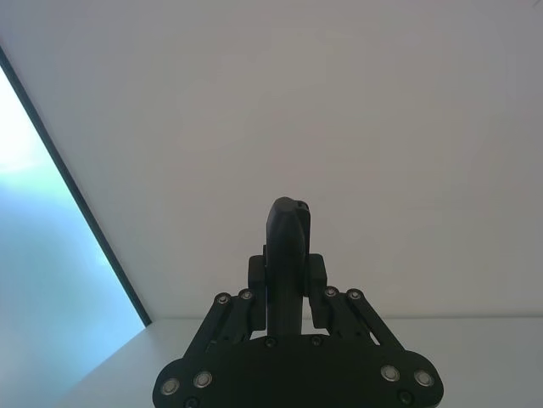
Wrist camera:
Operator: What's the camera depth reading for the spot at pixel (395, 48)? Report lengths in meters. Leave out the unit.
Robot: 0.41
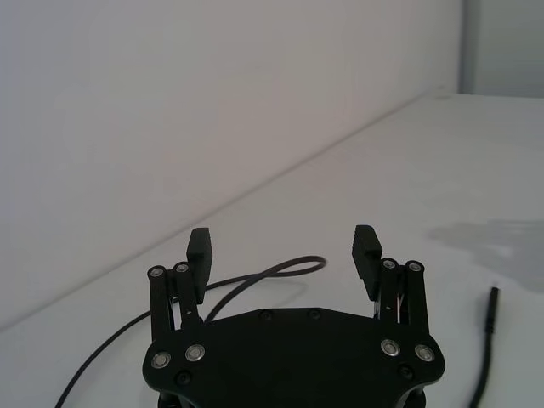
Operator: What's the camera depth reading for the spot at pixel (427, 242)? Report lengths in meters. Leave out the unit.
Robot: 0.34
